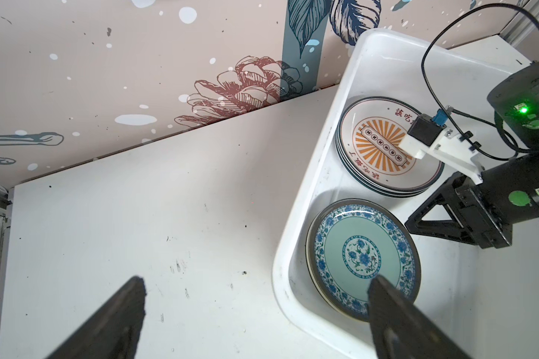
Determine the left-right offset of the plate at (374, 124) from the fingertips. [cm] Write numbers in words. Right twenty-three centimetres
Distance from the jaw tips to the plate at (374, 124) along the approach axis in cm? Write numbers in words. Thirty-seven centimetres
